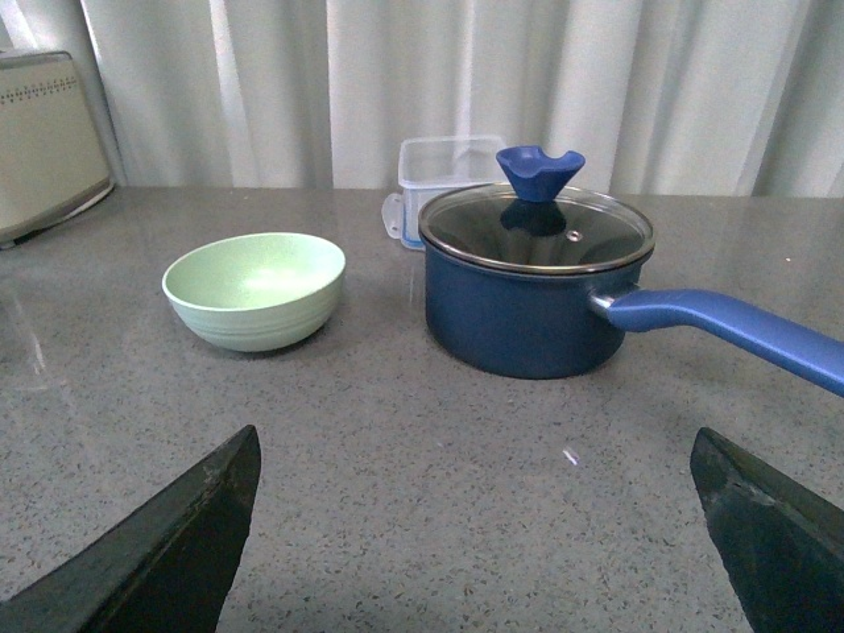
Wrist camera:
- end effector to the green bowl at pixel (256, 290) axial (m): 0.331
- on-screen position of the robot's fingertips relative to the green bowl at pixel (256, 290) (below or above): below
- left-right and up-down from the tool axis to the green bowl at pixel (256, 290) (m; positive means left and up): 0.153, -0.134
